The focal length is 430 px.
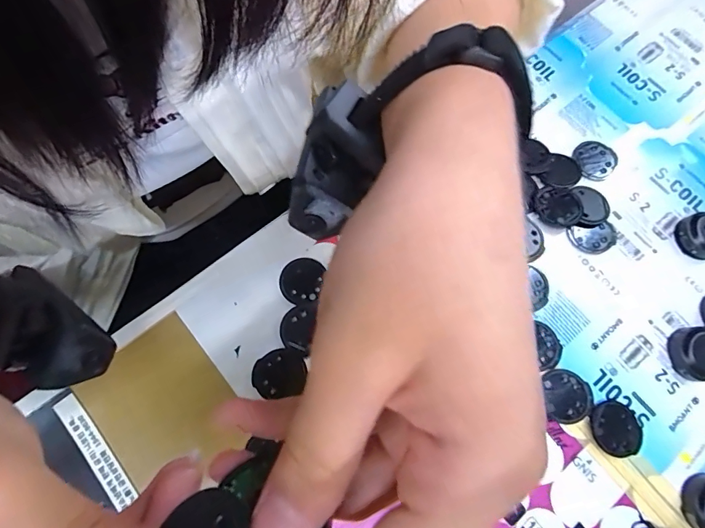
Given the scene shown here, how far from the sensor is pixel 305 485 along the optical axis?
0.093 meters

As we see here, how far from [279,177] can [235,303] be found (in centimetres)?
8.2

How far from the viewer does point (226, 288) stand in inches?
10.10

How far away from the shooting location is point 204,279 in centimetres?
25.7

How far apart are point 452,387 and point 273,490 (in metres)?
0.049

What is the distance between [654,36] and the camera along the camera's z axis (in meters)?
0.352

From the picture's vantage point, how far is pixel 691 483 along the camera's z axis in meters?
0.243

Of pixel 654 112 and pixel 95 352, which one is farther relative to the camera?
pixel 654 112

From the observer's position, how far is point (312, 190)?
0.161m

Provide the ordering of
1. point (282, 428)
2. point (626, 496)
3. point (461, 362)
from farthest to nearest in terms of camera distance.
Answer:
point (626, 496) → point (282, 428) → point (461, 362)

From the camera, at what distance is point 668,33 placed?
0.354 metres

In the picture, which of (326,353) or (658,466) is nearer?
(326,353)

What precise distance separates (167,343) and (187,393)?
0.031 m

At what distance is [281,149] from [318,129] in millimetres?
96

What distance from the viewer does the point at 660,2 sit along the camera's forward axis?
36.6cm

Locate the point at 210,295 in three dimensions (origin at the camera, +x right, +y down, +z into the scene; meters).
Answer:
(-0.086, 0.019, 0.255)

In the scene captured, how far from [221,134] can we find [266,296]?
0.311 feet

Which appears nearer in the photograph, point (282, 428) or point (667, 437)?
point (282, 428)

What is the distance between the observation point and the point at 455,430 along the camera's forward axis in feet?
0.270

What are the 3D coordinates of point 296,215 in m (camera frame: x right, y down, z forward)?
(-0.024, -0.020, 0.173)

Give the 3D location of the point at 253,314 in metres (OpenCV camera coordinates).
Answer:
(-0.060, 0.030, 0.253)

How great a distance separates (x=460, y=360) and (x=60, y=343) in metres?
0.174

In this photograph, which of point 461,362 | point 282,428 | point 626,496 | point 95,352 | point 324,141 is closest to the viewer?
point 461,362
